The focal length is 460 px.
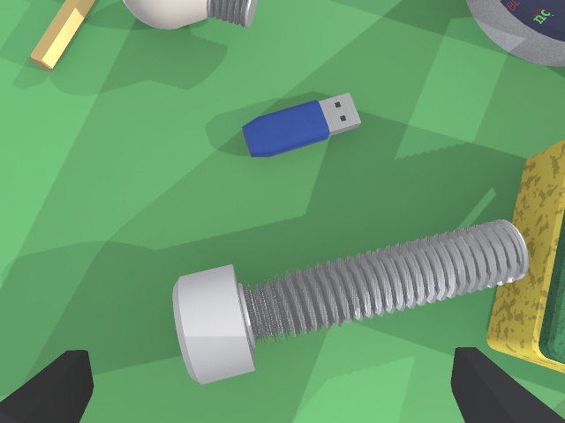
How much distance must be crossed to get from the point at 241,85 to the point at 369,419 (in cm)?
12.1

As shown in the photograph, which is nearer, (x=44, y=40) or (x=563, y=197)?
(x=563, y=197)

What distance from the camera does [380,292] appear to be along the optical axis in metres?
0.129

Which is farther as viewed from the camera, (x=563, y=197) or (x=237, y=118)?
(x=237, y=118)

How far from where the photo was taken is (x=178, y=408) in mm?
142

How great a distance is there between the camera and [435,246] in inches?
5.36

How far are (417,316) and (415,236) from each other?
0.027m

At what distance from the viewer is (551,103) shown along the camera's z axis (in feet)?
0.559

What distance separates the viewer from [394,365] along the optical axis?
148 mm

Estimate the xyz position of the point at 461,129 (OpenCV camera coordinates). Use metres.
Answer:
(0.065, -0.030, 0.166)

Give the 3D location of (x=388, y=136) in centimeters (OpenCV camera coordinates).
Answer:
(3.8, -2.7, 16.4)

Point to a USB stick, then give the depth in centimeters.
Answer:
(300, 125), 15.5 centimeters

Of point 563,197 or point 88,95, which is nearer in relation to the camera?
point 563,197

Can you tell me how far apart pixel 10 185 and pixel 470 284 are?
0.496 ft

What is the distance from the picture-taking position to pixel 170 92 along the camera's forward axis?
16.4 cm

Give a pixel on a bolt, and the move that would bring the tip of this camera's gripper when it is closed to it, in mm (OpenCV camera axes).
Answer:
[335,293], offset (18, -18, 8)

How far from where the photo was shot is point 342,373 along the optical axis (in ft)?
0.480

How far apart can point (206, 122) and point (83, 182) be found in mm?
46

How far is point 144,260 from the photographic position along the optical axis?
0.494 ft
